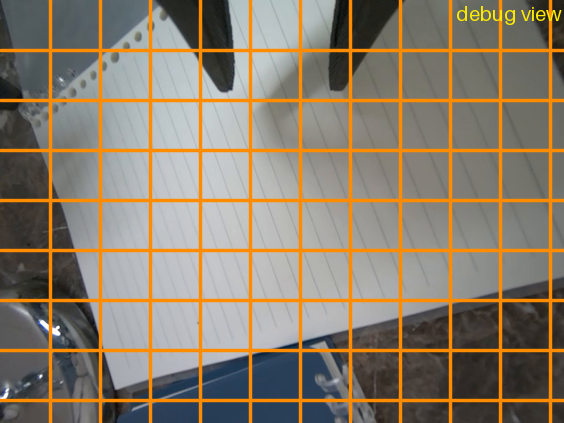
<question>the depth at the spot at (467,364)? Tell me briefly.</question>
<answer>Close to 3.8 in.</answer>
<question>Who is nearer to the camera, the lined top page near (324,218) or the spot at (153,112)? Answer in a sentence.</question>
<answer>Pretty sure it's the lined top page near (324,218).</answer>
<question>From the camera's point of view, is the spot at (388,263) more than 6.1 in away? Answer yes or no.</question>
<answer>no</answer>
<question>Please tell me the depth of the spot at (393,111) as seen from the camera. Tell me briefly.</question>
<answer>Looks like 4.0 in.</answer>
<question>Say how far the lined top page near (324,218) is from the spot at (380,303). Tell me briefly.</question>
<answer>About 1.7 in, straight-line.</answer>
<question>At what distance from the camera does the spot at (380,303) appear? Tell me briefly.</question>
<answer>About 4.2 in.</answer>
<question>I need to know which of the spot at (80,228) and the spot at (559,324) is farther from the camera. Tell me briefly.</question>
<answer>the spot at (80,228)</answer>
